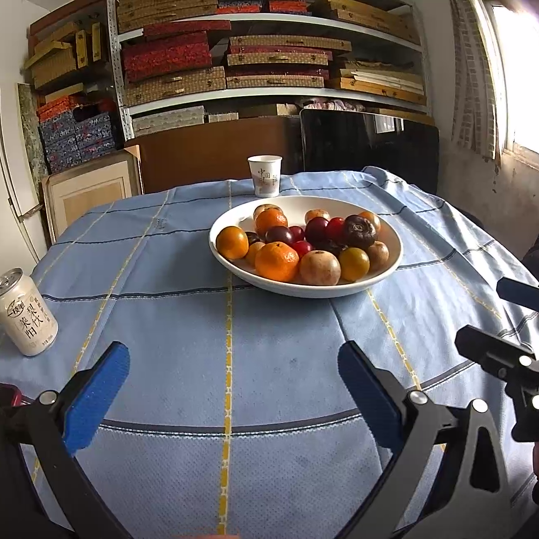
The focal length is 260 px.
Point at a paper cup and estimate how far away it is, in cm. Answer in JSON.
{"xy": [265, 167], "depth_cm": 49.2}
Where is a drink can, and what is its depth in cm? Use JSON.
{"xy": [19, 307], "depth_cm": 19.4}
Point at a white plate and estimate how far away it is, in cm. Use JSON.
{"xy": [295, 206], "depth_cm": 42.1}
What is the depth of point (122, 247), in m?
0.412
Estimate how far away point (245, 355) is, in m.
0.216
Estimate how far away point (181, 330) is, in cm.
24.9
